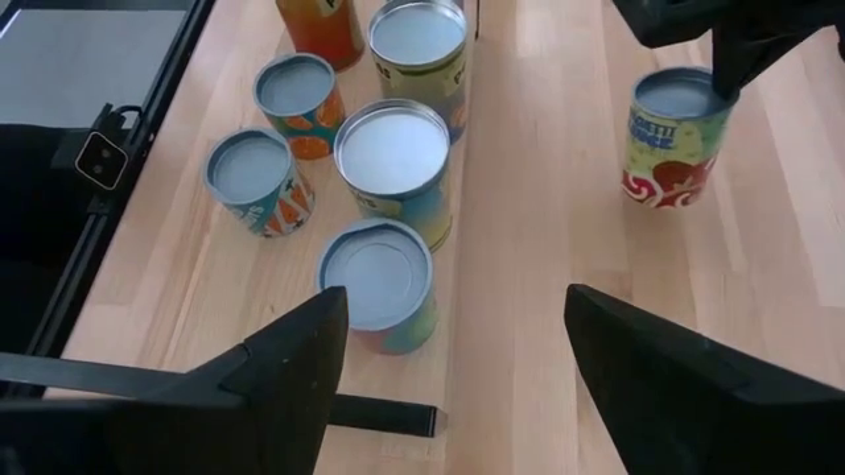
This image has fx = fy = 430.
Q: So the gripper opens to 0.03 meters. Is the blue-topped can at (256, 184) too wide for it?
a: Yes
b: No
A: a
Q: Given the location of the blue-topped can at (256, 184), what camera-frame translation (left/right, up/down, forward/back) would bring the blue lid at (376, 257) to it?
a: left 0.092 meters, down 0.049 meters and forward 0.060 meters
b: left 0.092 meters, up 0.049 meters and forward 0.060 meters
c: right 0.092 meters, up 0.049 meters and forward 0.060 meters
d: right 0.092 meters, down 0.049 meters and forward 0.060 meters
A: b
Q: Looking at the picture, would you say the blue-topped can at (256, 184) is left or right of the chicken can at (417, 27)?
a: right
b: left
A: b
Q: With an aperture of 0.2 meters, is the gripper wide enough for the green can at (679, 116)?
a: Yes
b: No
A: a
